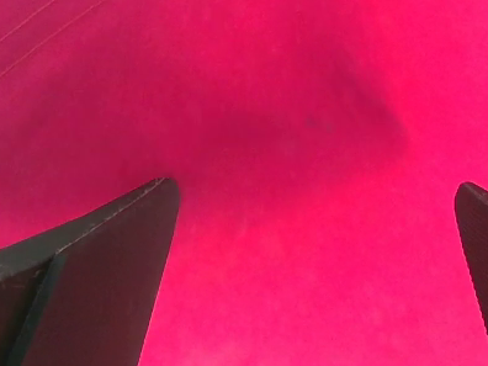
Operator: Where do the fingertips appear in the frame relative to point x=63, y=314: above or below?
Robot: Above.
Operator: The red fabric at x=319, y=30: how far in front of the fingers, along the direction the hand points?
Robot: 0.034 m.
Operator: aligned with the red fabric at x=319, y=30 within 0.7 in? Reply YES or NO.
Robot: NO.
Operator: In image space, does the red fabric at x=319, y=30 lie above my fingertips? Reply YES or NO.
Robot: YES.
